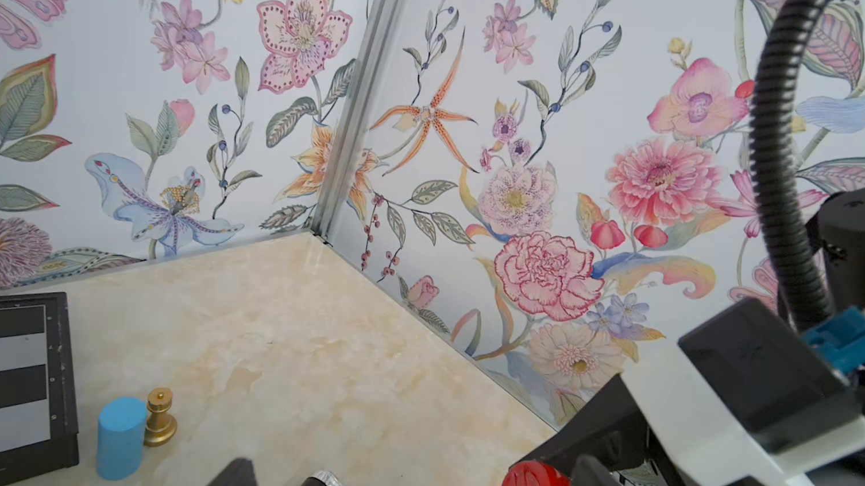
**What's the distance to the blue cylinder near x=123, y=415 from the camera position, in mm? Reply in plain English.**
The blue cylinder near x=123, y=415 appears at a camera distance of 291 mm.

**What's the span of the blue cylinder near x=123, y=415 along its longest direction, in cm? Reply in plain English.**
The actual length of the blue cylinder near x=123, y=415 is close to 6.3 cm.

